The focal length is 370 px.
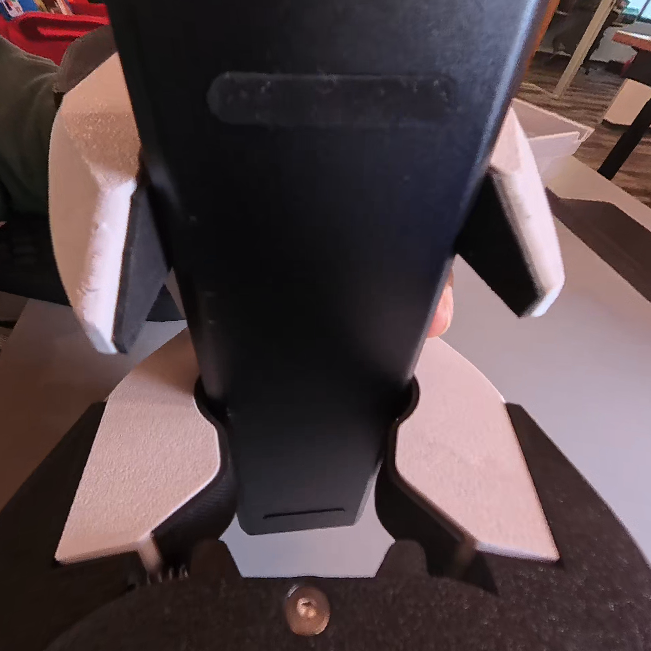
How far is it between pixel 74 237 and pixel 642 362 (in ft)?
1.340

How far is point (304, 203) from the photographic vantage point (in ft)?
0.185

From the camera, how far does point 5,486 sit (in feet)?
0.552

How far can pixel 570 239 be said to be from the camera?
47.4 centimetres

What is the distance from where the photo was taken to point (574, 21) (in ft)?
17.200

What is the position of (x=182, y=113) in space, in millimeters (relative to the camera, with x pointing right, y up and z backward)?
(-18, 26, -47)

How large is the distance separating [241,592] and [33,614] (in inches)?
1.17

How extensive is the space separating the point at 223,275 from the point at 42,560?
53 millimetres

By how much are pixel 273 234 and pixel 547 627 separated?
0.068 m

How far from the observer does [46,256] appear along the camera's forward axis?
0.261 m

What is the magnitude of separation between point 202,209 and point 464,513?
6.6cm

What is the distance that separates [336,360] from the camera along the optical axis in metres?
0.078

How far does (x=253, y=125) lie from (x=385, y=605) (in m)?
0.065

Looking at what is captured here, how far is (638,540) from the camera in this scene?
0.211 meters

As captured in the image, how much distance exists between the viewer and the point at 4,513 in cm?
6.1

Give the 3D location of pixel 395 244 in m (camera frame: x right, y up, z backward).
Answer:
(0.011, 0.013, -0.063)

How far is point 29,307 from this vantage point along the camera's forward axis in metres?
0.250

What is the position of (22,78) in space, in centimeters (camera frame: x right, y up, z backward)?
(-21.4, 17.3, -26.2)
